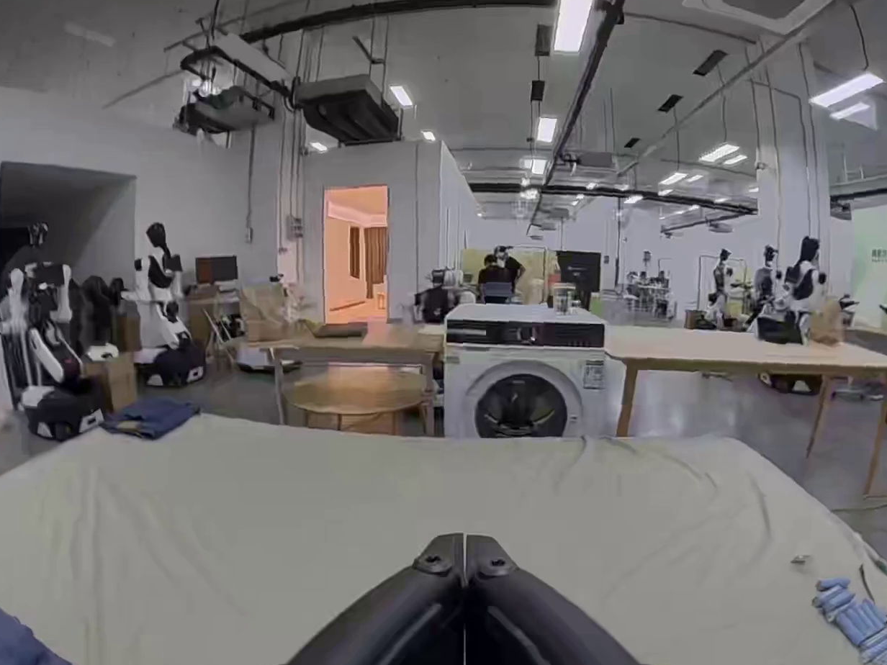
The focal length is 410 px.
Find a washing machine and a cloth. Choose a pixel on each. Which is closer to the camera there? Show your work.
Washing machine: pixel (523, 368), depth ≈ 143.9 cm
Cloth: pixel (148, 417), depth ≈ 99.1 cm
Compare the depths: 99.1 < 143.9
Closer: cloth
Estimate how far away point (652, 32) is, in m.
4.746
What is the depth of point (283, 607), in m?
0.467
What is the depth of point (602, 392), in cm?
143.6
